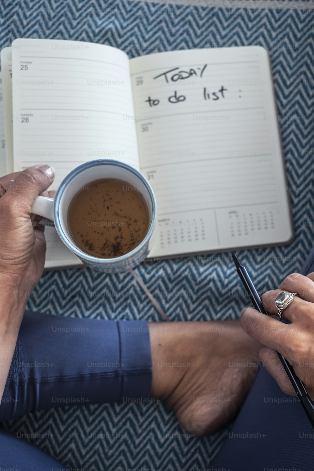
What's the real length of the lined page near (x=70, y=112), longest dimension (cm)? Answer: 20.4 cm
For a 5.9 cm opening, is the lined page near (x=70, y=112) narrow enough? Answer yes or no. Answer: no
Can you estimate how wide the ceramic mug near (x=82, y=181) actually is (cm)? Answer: 8.5 cm
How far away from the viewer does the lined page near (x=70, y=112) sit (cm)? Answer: 47.8 cm
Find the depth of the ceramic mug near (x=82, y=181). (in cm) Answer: 40.6 cm
